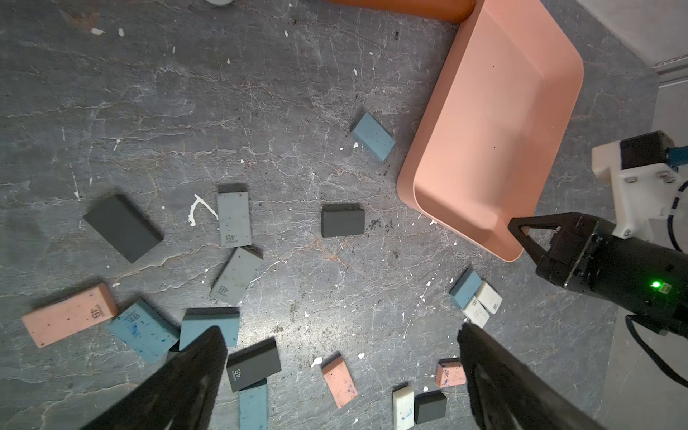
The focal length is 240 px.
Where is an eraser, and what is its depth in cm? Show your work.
Position in the image: (342, 225)
Edges: (321, 220), (364, 218)
Apparent size = √((364 − 321)² + (220 − 218)²) = 43 px
True size ≈ 4.5 cm
Distance = focal length × true size ÷ apparent size = 240 × 4.5 ÷ 43 = 25.1 cm
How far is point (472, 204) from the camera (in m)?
0.308
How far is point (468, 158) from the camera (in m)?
0.299
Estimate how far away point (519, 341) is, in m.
0.364
